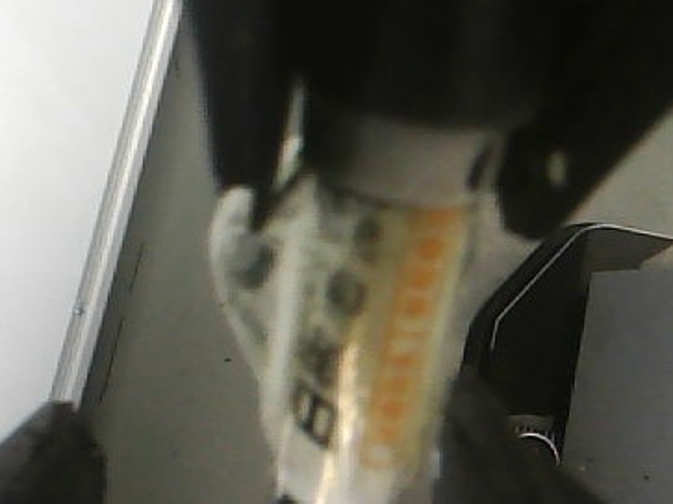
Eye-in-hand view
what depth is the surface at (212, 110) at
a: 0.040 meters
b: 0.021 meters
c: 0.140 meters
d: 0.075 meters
d
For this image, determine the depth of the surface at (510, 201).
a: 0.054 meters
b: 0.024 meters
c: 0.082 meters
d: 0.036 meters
c
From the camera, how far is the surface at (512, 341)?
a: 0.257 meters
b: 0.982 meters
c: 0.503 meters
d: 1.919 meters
b
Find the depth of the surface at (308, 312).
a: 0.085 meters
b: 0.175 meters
a
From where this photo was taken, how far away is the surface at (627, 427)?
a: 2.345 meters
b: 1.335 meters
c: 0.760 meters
c
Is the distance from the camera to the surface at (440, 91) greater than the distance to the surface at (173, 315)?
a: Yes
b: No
b
